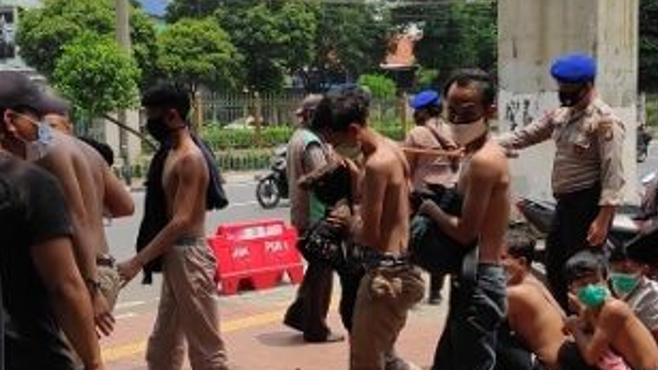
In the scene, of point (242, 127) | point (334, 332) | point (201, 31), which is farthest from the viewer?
point (201, 31)

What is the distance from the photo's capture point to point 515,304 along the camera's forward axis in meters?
6.09

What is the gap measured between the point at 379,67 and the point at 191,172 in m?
50.5

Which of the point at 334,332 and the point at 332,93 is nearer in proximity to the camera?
the point at 332,93

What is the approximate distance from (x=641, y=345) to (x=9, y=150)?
321 centimetres

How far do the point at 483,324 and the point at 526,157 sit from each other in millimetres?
5229

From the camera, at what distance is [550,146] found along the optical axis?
31.7ft

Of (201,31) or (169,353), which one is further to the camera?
(201,31)

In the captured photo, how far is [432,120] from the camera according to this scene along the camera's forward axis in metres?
8.00

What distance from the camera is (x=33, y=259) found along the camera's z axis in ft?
11.7

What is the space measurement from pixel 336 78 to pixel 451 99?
4958 cm

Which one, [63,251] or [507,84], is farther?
[507,84]

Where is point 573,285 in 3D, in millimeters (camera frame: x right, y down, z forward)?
(1251, 514, 5834)

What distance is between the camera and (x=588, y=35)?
9.27 m

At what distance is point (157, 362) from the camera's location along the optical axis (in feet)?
18.4

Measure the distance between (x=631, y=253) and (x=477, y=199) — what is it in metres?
0.67

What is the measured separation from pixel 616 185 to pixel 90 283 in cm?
317

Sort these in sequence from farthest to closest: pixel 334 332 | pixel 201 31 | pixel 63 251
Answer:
pixel 201 31, pixel 334 332, pixel 63 251

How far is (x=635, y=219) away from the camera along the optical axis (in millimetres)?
7112

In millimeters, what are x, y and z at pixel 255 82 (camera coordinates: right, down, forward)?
(-3010, -4226, 48039)

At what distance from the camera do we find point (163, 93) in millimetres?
5483

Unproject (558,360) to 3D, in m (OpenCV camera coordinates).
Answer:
(1.22, 0.93, 6.05)

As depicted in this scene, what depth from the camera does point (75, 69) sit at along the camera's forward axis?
26737 millimetres
